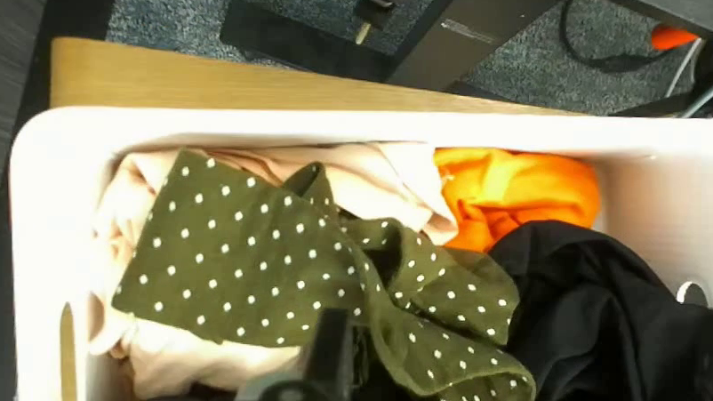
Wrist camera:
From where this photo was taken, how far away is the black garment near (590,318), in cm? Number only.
38.4

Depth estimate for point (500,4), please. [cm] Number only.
59.5

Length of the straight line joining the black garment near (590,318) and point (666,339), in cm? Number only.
4.4

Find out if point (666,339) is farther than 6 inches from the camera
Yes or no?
Yes

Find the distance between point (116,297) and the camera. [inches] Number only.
13.2

